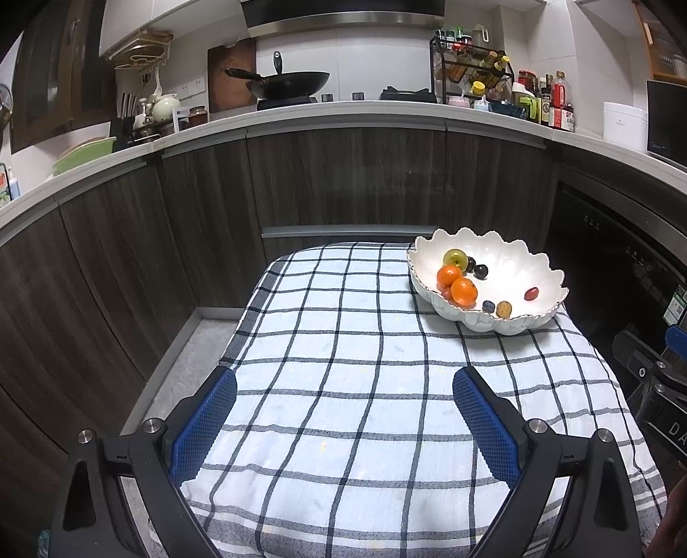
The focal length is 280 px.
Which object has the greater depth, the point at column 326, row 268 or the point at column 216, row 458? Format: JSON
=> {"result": "point at column 326, row 268"}
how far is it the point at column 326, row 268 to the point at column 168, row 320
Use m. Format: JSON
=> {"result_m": 0.756}
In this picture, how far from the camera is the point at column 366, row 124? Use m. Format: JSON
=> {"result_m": 0.689}
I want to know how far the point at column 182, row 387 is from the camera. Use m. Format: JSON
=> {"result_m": 0.837}
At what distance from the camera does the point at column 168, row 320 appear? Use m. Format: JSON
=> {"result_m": 0.901}
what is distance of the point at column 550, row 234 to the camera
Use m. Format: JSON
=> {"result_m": 0.730}
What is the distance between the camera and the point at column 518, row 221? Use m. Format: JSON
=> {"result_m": 0.789}
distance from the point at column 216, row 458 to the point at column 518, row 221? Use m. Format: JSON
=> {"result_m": 1.000}
